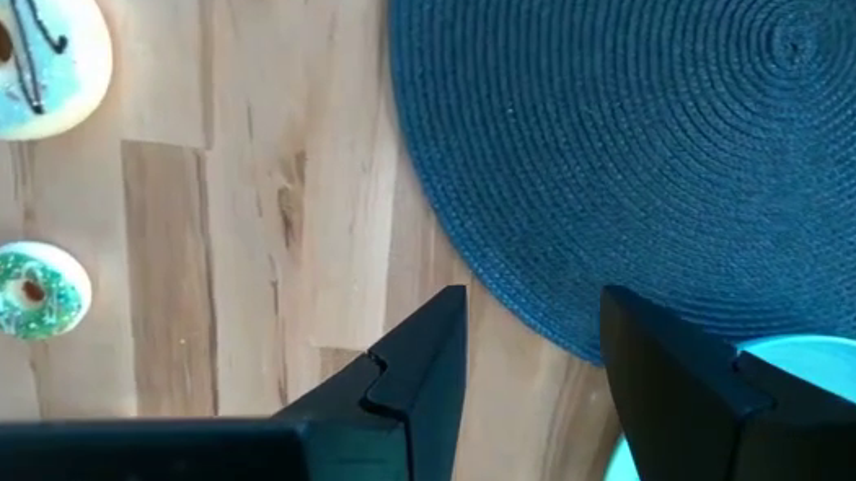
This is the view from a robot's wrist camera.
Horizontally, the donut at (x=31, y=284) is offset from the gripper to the left.
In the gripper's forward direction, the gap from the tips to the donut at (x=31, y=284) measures 13.7 cm.
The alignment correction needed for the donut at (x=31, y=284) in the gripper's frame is 24.1 cm left and 6.9 cm down.
